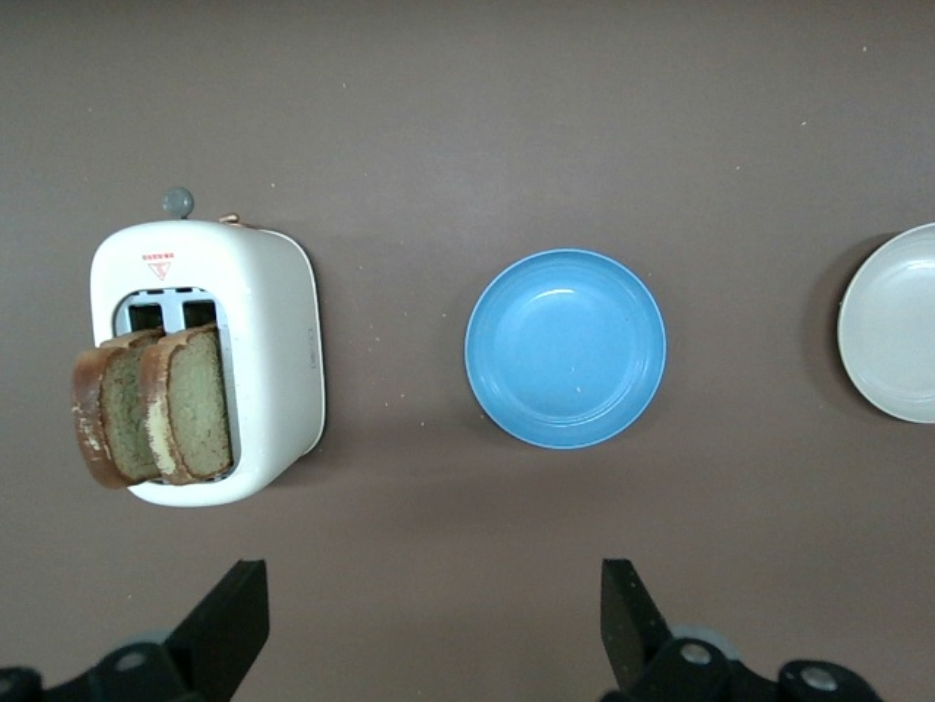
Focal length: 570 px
Prompt: If you stood beside the camera facing the same way as the lens, which side is the toaster on, right or left?
Response: left

Prompt: Would rotating the camera to the right push the toaster further from the centre of view?
Response: yes

